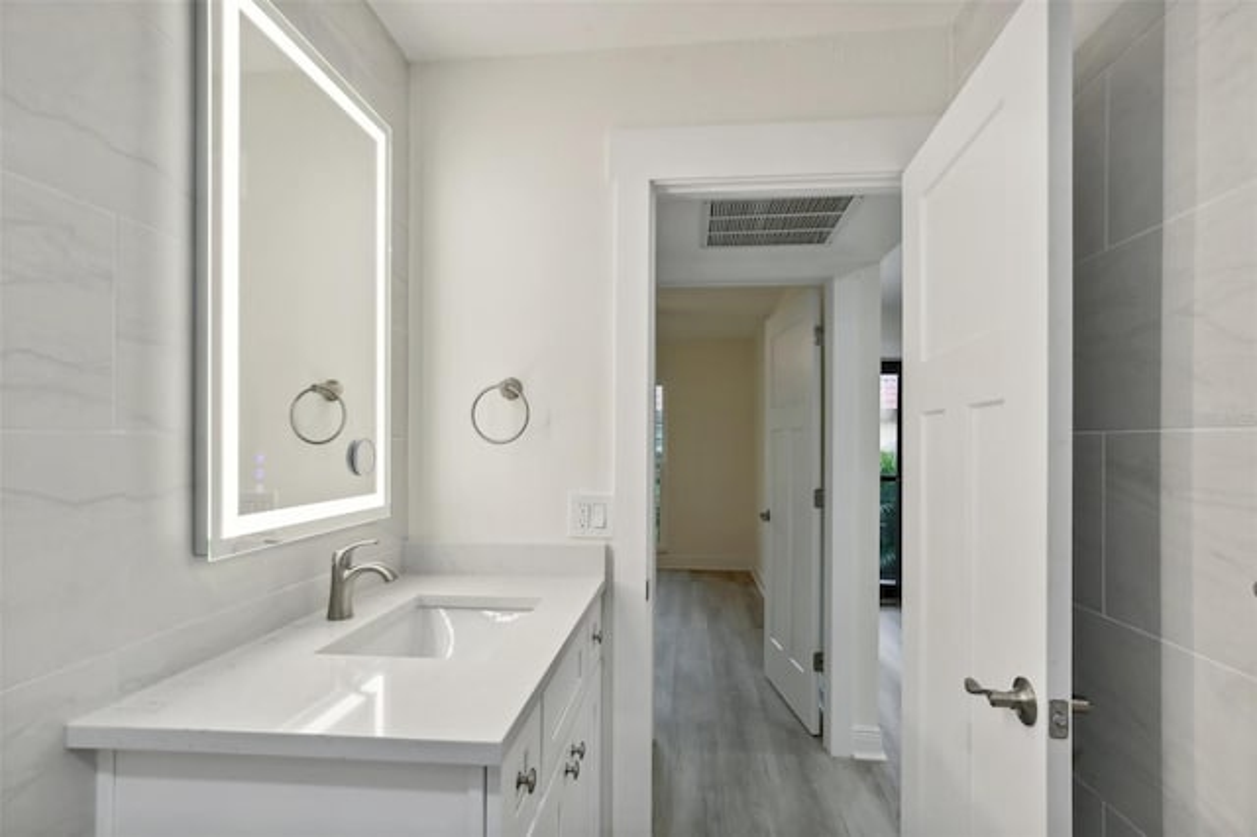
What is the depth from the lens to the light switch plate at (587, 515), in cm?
176.2
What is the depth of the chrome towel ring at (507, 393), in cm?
178.4
